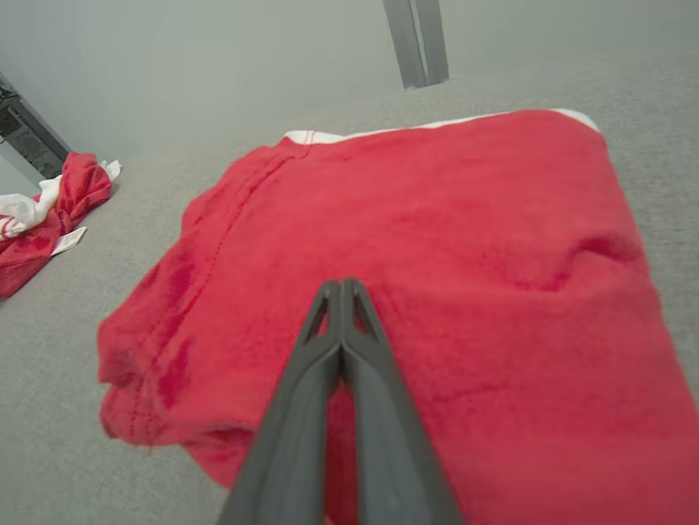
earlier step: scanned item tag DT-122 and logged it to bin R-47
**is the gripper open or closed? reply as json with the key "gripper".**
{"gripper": "closed"}

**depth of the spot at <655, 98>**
19.5 centimetres

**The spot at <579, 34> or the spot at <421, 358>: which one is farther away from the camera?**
The spot at <579, 34>

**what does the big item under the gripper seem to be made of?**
soft, velvety fabric

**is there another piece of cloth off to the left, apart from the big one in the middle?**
yes, there is

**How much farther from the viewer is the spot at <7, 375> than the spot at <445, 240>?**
11.4 centimetres

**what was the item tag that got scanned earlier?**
DT-122

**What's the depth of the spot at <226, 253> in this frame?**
13.5 centimetres

